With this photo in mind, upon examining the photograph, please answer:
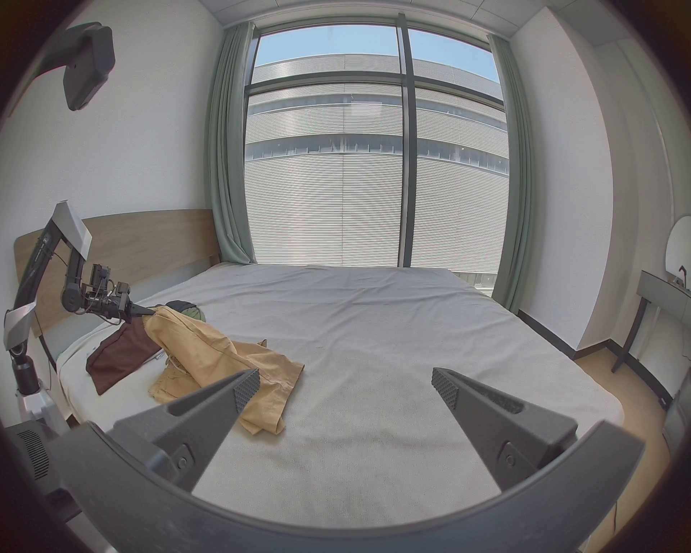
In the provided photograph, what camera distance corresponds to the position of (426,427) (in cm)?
27.9

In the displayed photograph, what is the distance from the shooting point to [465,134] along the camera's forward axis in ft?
3.811

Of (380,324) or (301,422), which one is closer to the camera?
(301,422)

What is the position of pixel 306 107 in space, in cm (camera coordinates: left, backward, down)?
(32.5, -122.2, -143.4)

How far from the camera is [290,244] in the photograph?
5.061 ft

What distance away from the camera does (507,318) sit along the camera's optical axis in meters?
0.655

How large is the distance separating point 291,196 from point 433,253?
126.9 cm

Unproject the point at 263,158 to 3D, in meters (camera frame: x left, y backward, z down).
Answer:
(0.686, -1.331, -0.987)

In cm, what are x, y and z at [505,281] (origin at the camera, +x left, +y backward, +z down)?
(-141.9, -132.6, 4.6)

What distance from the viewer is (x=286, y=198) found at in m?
1.434

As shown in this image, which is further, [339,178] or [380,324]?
[339,178]

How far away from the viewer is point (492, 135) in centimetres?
112.6

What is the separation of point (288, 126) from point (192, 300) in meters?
1.488

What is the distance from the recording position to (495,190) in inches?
49.36

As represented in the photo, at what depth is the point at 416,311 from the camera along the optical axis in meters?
0.749

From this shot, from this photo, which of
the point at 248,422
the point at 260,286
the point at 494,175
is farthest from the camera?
the point at 494,175

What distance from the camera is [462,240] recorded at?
140.2cm

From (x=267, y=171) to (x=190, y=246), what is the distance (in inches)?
33.76

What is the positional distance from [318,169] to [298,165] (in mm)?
171

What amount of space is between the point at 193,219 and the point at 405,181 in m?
1.677

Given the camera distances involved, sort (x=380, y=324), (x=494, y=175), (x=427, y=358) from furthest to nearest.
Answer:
(x=494, y=175)
(x=380, y=324)
(x=427, y=358)

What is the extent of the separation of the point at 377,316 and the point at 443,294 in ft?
1.512

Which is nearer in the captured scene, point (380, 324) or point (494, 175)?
point (380, 324)
